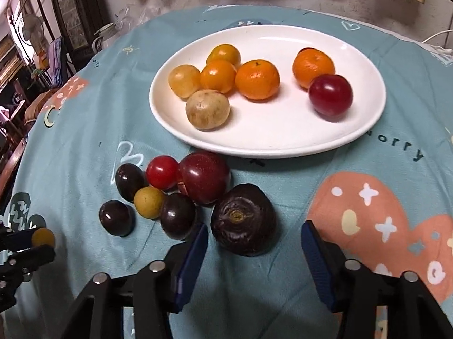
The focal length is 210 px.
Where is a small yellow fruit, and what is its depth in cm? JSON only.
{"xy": [149, 202], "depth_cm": 13.7}
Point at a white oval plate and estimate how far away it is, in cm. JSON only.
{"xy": [357, 55], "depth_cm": 20.9}
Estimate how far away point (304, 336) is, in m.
0.100
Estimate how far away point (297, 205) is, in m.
0.148
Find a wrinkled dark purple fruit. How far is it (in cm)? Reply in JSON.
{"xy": [243, 224], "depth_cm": 12.6}
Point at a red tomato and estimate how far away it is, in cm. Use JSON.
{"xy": [162, 172], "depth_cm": 14.7}
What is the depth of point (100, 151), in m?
0.193
